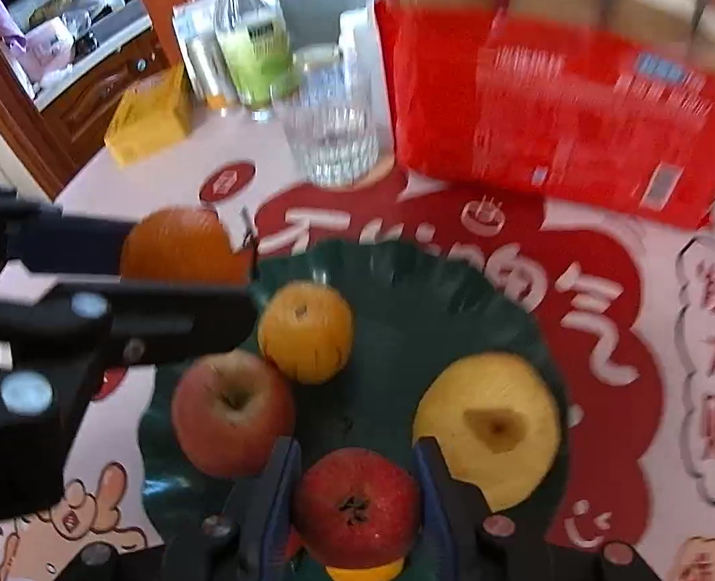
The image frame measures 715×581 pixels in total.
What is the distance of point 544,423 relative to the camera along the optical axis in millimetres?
152

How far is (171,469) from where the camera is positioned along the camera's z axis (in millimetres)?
201

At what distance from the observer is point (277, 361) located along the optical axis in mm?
201

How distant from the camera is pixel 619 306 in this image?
24.0 centimetres

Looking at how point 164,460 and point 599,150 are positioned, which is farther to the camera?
point 599,150

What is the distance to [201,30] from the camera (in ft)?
1.39

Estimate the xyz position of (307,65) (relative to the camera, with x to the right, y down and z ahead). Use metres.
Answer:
(-0.051, -0.236, 0.378)

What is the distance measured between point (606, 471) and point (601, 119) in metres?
0.22

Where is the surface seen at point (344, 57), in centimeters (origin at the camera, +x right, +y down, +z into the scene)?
(-1.3, -24.5, 37.7)

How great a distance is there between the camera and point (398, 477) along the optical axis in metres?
0.10

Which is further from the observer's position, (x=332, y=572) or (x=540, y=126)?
(x=540, y=126)

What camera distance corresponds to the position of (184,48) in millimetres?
439

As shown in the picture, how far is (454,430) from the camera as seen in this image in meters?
0.16

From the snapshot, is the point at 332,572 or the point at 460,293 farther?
the point at 460,293

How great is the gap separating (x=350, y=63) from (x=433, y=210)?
192 millimetres

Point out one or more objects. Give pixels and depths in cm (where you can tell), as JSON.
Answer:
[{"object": "small yellow fruit", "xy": [364, 574]}, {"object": "dark red fruit", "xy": [358, 507], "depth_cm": 9.0}, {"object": "pear", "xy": [488, 424], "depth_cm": 15.5}, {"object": "apple", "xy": [232, 414], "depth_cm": 17.5}]

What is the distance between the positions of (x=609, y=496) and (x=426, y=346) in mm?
140

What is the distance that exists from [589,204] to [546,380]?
173 millimetres
